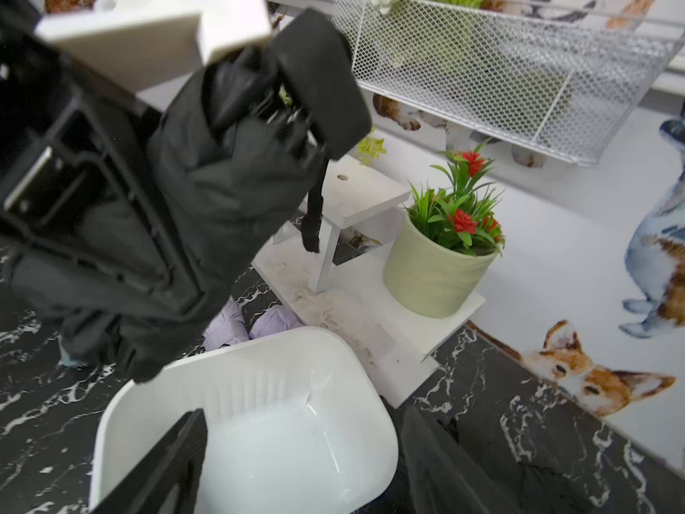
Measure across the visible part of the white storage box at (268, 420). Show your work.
True span ≈ 25.6 cm
Opposite edges: (99, 420), (391, 420)
Span in the image = 391 − 99 = 292 px
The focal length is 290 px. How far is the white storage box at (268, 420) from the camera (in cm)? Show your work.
Distance = focal length × true span / span in the image = 290 × 25.6 / 292 = 25.4 cm
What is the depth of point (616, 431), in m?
0.466
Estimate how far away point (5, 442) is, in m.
0.328
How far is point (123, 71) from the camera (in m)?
0.120
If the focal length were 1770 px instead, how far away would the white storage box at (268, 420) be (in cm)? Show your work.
Distance = focal length × true span / span in the image = 1770 × 25.6 / 292 = 155.2 cm
